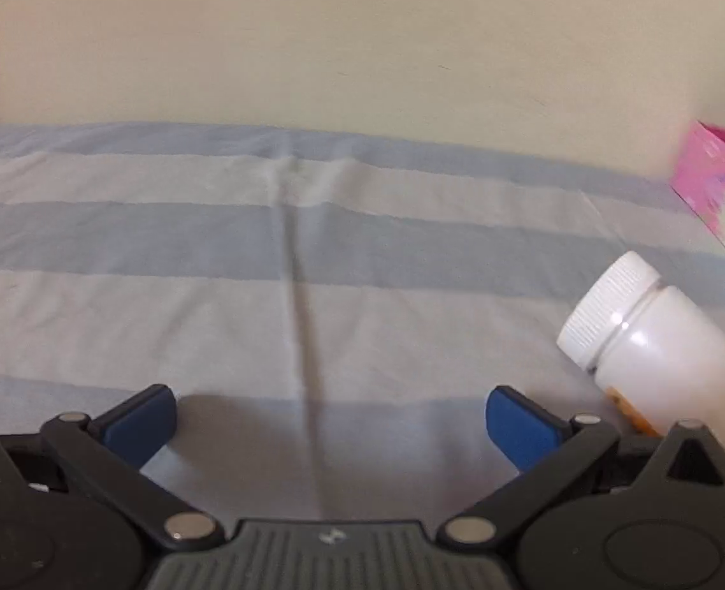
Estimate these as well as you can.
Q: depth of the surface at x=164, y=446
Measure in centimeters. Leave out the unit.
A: 14
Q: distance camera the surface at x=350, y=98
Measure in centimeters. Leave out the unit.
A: 33
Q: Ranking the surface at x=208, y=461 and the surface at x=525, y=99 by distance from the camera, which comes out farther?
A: surface at x=525, y=99
